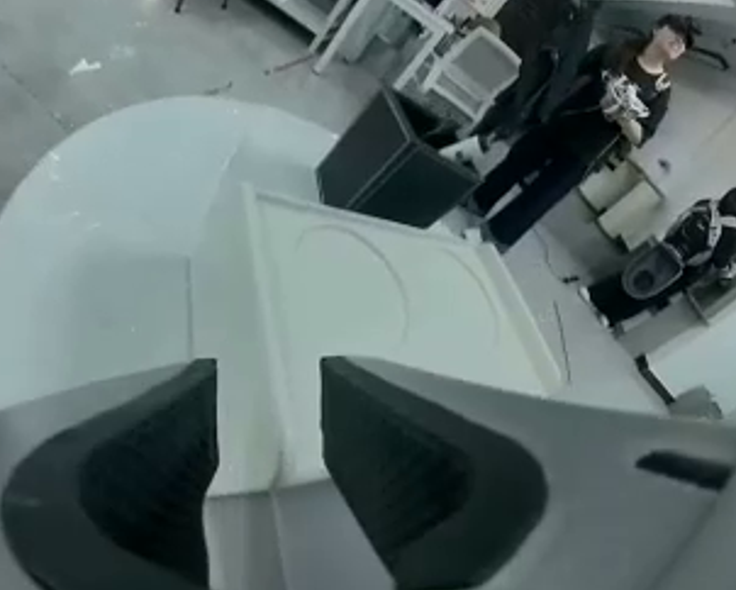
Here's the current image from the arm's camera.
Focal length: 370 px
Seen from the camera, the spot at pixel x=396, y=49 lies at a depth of 292.3 centimetres.
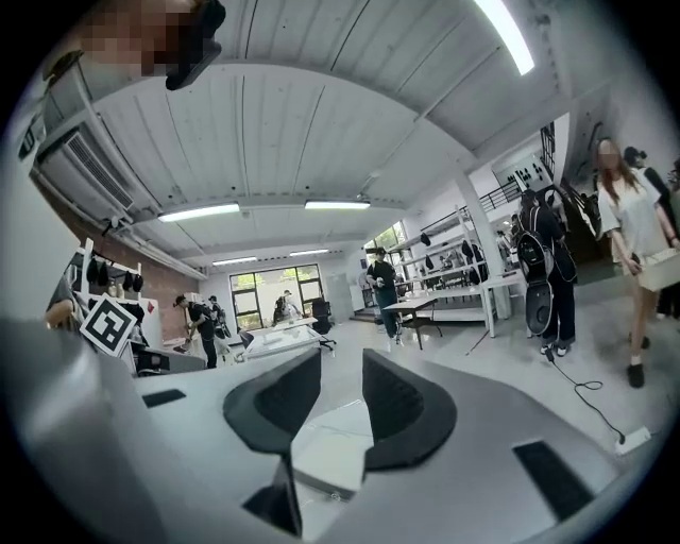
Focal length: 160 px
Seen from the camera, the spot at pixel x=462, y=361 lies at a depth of 140.8 centimetres.
